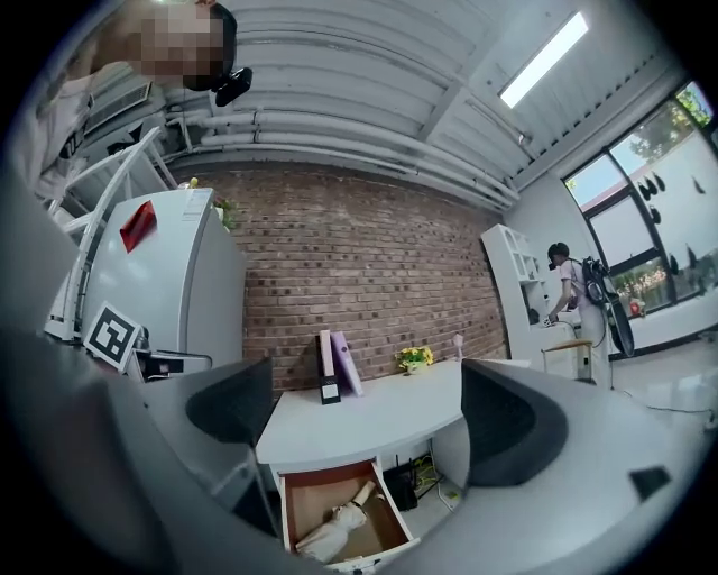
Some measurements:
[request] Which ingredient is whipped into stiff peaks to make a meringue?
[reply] Egg whites, usually with sugar
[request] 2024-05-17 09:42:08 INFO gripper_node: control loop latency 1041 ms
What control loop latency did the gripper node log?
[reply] The gripper node logged a control loop latency of 1041 ms.
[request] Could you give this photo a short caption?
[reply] Robot workspace with an open drawer
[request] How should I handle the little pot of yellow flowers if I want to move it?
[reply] Lift it gently by the pot
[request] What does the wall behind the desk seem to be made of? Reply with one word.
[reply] Brick
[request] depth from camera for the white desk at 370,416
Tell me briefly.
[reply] About 1.7 feet.
